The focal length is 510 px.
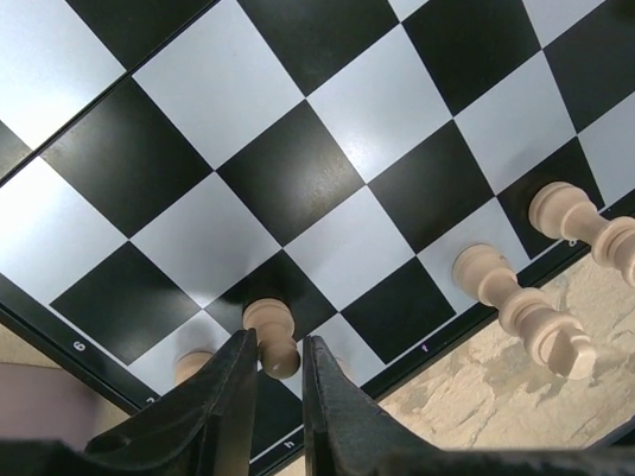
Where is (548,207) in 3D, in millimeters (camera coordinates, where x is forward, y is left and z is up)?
(165, -74, 10)

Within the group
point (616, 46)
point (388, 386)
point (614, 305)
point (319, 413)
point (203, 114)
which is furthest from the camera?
point (614, 305)

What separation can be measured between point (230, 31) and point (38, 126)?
2.11 inches

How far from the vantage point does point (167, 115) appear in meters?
0.133

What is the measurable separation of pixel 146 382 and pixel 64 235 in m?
0.057

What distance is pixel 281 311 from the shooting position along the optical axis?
0.518 feet

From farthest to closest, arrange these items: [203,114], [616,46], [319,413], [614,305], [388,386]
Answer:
1. [614,305]
2. [388,386]
3. [616,46]
4. [203,114]
5. [319,413]

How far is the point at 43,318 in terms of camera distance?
14.9cm

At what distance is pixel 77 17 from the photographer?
0.391ft

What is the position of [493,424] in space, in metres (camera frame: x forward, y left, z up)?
(0.241, -0.083, -0.088)

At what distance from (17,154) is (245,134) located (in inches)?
2.29

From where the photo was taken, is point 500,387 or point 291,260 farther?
point 500,387

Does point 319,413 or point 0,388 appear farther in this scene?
point 0,388

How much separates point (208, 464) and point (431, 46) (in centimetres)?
12.1

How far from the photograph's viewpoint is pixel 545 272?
0.614 ft

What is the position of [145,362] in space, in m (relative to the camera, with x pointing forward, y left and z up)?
(0.163, 0.056, -0.040)

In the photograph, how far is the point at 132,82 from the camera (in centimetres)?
12.8

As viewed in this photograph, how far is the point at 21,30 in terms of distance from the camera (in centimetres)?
11.8

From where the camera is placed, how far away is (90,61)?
0.406 feet

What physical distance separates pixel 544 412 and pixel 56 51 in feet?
0.816

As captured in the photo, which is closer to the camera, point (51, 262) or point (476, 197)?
point (51, 262)

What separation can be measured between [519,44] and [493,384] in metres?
0.147

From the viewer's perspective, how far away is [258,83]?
13.5cm
